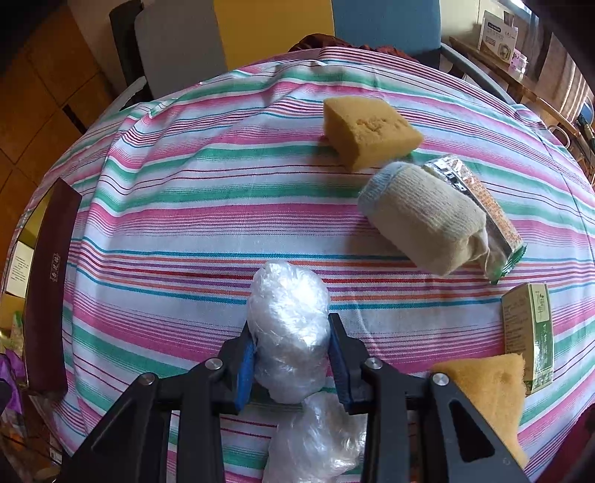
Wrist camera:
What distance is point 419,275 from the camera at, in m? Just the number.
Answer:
0.127
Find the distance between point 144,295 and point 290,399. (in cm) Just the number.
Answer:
12.5
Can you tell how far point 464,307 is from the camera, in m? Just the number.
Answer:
0.114
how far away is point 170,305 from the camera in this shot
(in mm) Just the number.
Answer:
136
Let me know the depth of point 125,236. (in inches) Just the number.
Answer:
6.5
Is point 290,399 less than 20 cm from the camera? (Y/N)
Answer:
Y
